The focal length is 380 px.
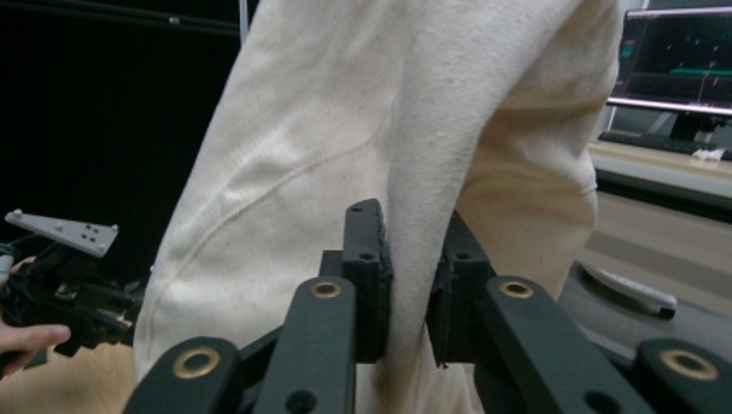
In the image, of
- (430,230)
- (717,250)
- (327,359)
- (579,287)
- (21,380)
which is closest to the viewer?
(327,359)

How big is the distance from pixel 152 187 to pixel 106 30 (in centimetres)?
45.6

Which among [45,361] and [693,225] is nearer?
[45,361]

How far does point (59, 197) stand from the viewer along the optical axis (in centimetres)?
103.8

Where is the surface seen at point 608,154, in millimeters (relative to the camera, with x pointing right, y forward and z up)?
(831, 1266, 183)

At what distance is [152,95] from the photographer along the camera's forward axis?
3.680 feet

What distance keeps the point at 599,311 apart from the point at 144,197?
1824 mm

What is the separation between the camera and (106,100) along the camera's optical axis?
1043 mm

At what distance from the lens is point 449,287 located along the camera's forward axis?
7.8cm

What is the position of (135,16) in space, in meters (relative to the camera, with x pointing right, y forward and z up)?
(-0.641, 1.040, 0.537)

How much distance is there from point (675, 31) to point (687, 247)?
3.080ft

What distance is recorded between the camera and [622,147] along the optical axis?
55.45 inches

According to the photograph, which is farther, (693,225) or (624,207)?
(624,207)

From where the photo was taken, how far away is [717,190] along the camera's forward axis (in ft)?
3.409

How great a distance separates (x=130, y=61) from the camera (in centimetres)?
105.5

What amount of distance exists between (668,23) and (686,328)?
1243 mm

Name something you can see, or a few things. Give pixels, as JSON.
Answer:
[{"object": "cap", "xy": [363, 137]}]

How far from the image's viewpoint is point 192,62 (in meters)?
1.177
